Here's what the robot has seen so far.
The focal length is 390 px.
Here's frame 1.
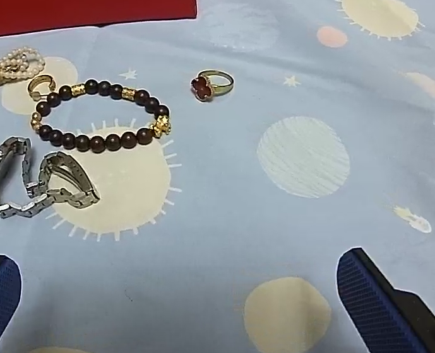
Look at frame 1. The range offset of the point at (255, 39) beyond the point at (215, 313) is 3.4 inches.
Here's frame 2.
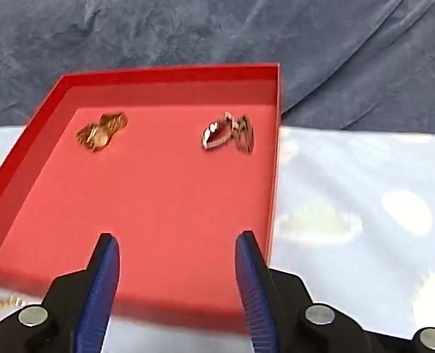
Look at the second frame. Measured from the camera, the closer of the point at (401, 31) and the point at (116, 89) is the point at (116, 89).
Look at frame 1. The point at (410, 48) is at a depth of 9.2 inches.
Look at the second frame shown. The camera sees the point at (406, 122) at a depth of 29.4 inches.
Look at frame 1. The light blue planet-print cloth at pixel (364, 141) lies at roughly 7.6 inches from the camera.
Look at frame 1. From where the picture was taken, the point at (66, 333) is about 5.5 inches away.
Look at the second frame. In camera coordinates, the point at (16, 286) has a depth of 10.2 inches.
